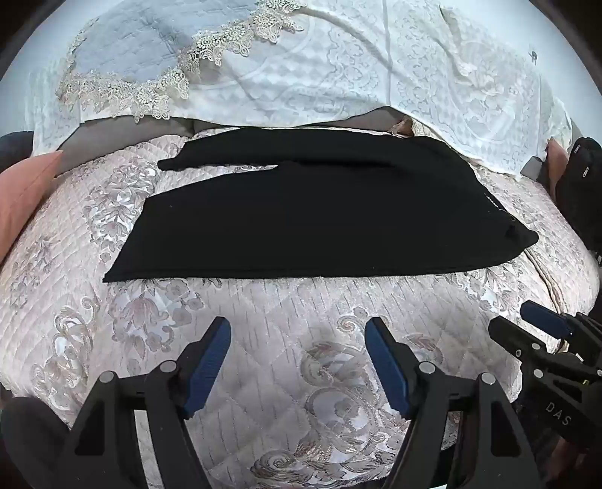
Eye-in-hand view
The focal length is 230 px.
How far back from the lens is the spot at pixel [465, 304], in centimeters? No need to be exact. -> 18
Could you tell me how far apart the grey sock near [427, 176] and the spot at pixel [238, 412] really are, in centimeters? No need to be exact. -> not in view
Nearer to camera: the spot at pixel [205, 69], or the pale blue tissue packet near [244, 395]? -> pale blue tissue packet not visible
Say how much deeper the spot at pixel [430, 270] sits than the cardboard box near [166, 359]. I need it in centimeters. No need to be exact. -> cardboard box not found
